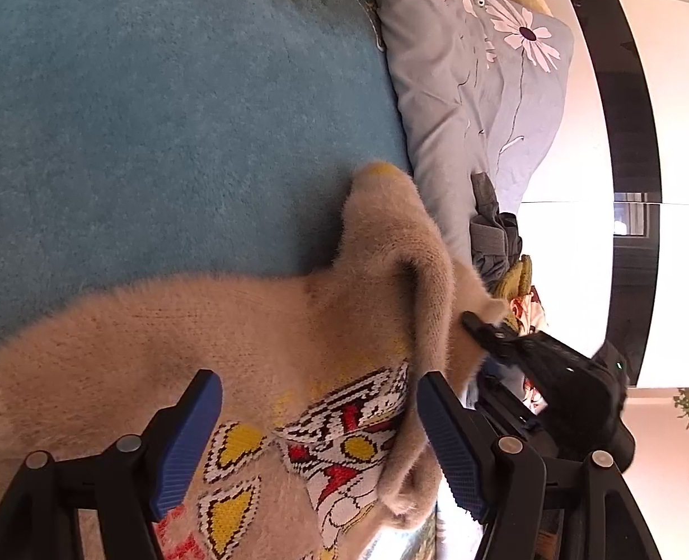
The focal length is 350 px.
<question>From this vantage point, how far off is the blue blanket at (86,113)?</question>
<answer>9.6 centimeters</answer>
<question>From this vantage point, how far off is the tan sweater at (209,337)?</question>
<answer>12.7 centimeters</answer>
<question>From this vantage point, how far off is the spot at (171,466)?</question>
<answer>6.6 centimeters</answer>
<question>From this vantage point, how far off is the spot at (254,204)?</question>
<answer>18.1 centimeters</answer>
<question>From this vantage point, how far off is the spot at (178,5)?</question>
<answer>12.3 centimeters</answer>
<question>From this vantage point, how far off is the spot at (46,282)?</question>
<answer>8.8 centimeters</answer>
